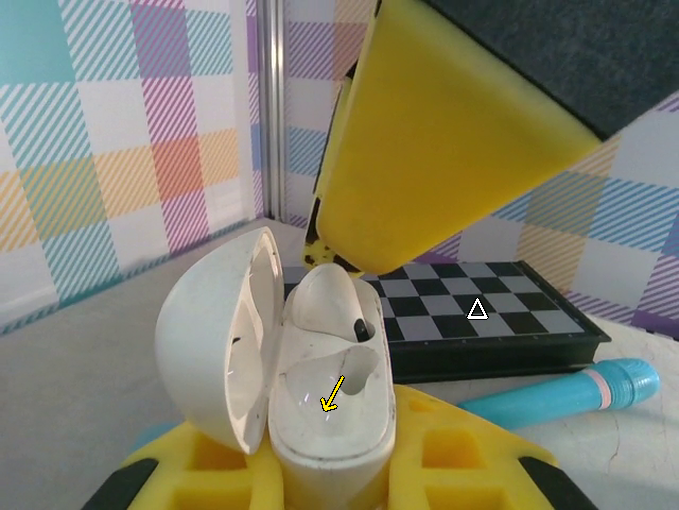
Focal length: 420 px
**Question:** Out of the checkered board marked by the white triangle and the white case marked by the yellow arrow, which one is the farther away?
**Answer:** checkered board

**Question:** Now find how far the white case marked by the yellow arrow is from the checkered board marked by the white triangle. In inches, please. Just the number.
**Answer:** 17.5

